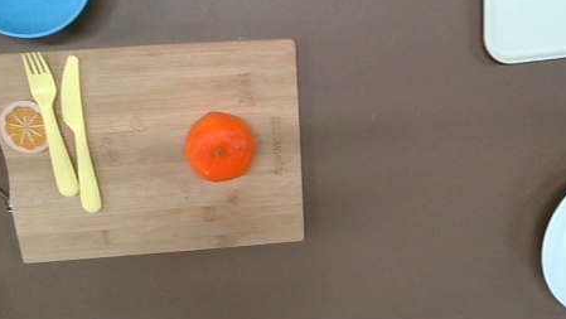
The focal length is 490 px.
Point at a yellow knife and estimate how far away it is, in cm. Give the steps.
Location: (71, 80)
Endpoints: (66, 61), (90, 212)
Apparent size = √((90 - 66)² + (212 - 61)²) = 153 px
Actual size ≈ 16.7 cm
Depth = focal length × actual size / apparent size = 490 × 16.7 / 153 = 53.5 cm
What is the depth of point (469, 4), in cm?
55.4
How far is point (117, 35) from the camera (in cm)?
52.3
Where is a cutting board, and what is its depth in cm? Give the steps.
Location: (146, 92)
Endpoints: (5, 158), (299, 142)
Apparent size = √((299 - 5)² + (158 - 142)²) = 294 px
Actual size ≈ 32.4 cm
Depth = focal length × actual size / apparent size = 490 × 32.4 / 294 = 54.0 cm
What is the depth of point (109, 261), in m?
0.59
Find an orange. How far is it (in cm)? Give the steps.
Location: (219, 143)
Endpoints: (211, 181), (228, 114)
Apparent size = √((228 - 211)² + (181 - 114)²) = 69 px
Actual size ≈ 7.2 cm
Depth = focal length × actual size / apparent size = 490 × 7.2 / 69 = 51.1 cm
